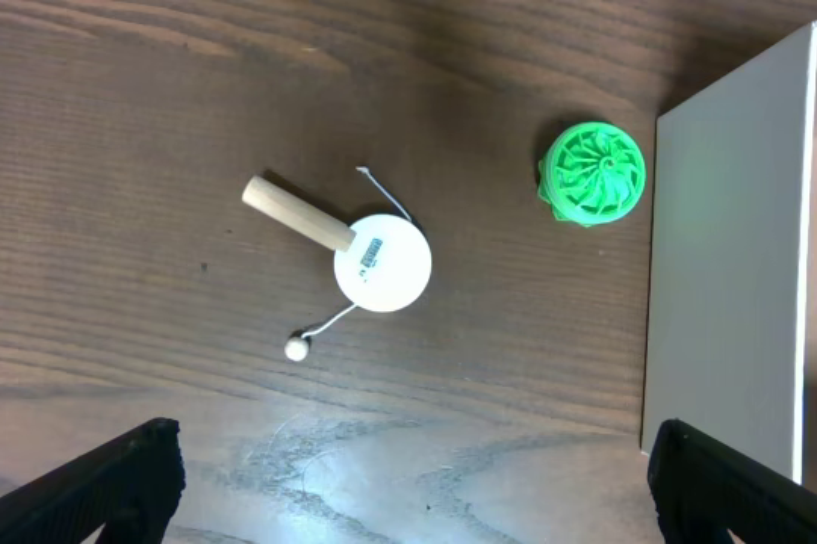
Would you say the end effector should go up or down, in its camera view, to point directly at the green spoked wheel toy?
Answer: Up
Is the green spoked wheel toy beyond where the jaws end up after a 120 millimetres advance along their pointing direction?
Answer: Yes
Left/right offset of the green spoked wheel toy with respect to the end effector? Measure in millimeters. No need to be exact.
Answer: Right: 91 millimetres
